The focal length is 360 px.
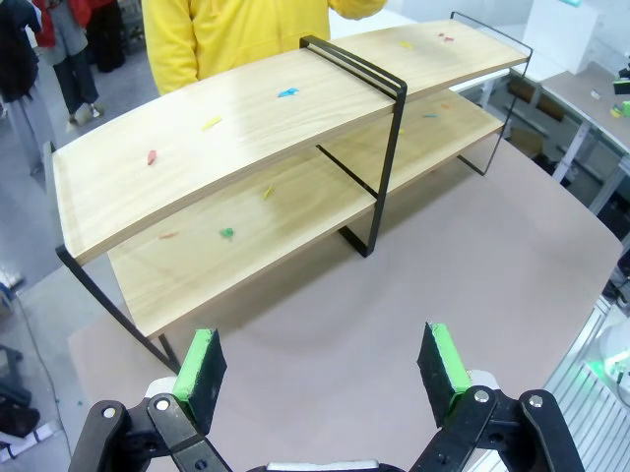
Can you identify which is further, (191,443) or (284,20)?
(284,20)

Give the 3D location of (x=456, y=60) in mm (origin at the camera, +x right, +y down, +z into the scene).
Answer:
(230, -294, 497)

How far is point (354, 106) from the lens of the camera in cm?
40.3

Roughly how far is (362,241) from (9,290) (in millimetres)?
2045

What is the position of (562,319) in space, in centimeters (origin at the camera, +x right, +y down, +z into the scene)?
(50.6, 15.9, 59.5)

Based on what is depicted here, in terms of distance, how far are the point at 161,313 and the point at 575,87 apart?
2099 millimetres

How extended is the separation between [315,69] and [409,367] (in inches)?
19.09

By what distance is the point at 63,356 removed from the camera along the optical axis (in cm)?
133.4

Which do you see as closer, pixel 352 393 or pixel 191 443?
pixel 191 443

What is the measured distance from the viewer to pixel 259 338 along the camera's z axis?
0.583 metres

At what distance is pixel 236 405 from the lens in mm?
516

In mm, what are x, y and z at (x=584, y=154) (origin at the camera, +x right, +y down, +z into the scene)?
(2232, -716, 2300)

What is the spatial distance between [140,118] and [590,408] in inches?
41.40

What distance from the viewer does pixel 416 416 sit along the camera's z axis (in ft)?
1.660

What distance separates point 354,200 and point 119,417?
503 mm

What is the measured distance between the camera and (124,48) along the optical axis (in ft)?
9.555

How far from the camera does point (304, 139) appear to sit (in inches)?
14.39

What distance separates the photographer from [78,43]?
1.717 meters

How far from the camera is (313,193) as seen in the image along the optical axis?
1.843ft

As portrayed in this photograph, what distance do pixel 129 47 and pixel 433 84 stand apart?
3.761 metres

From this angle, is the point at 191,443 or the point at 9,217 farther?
the point at 9,217

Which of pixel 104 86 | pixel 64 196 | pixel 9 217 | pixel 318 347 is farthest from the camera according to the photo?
pixel 104 86

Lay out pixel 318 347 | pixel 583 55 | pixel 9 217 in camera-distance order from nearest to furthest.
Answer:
1. pixel 318 347
2. pixel 583 55
3. pixel 9 217
